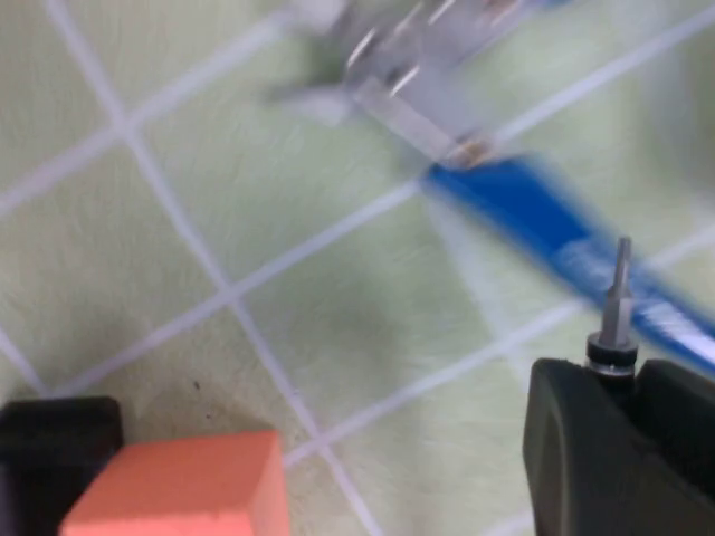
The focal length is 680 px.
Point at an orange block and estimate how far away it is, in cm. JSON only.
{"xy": [199, 486], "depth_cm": 13.5}
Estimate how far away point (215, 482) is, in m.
0.136
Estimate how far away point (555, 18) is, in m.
0.137
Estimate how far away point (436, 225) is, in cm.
14.7
